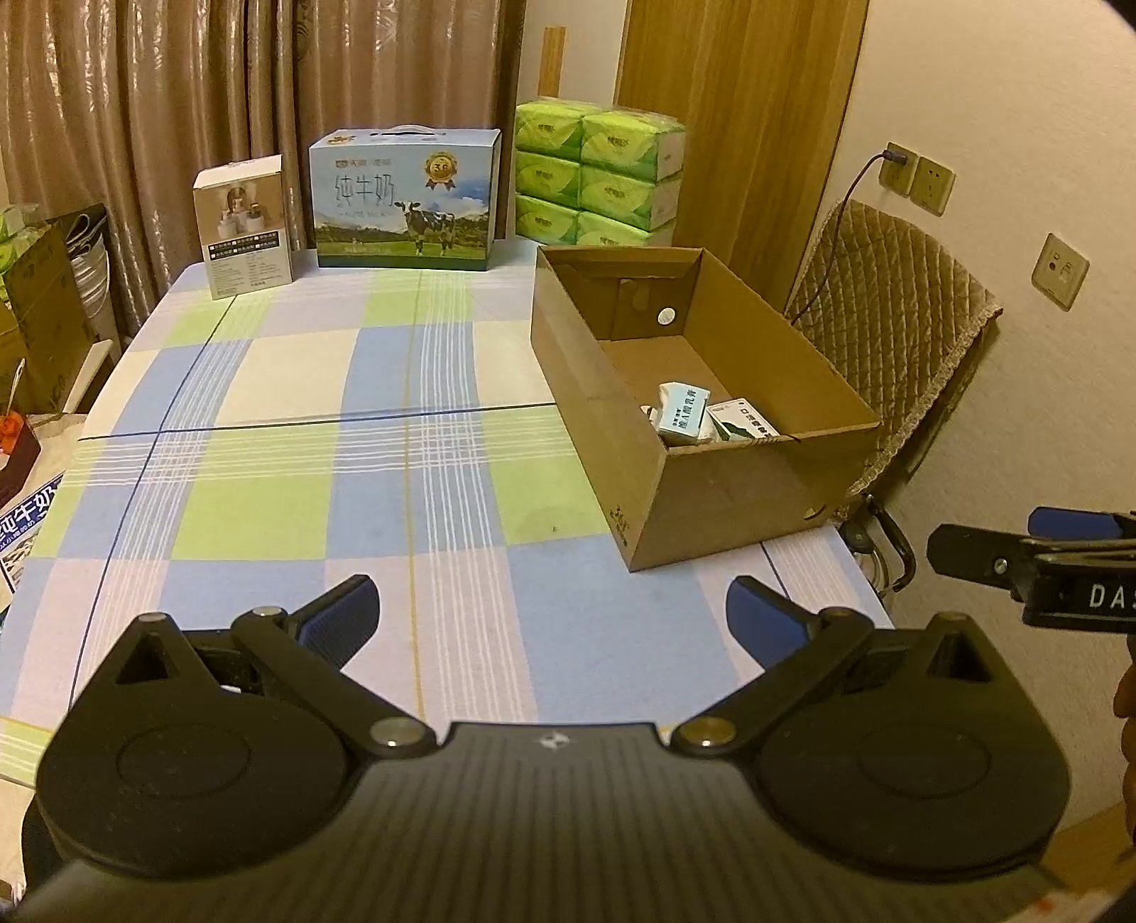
To reach the light blue small carton at (683,416), which way would the blue milk carton case at (404,199) need to slide across the image, right or left? Answer: right
To get the blue milk carton case at (404,199) over to the open cardboard box at (718,497), would it have to move closer to the camera or farther from the camera? Answer: closer
Relative to the open cardboard box at (718,497), where is the small white product box at (245,224) along the camera's left/right, up/down and forward/back axes? Answer: left 22.2 in, up 14.2 in, forward 9.5 in
Relative to where the blue milk carton case at (404,199) is in the frame, is the open cardboard box at (718,497) up or down? Answer: down
To head to the light blue small carton at (683,416), should the blue milk carton case at (404,199) move down or up in the image? Answer: down
How does the small white product box at (245,224) compare with the light blue small carton at (683,416) in distance from the camera? Answer farther or closer. Answer: farther
Is the gripper opening of 0.57 in too narrow to fit around the light blue small carton at (683,416)? (Y/N) Answer: Y
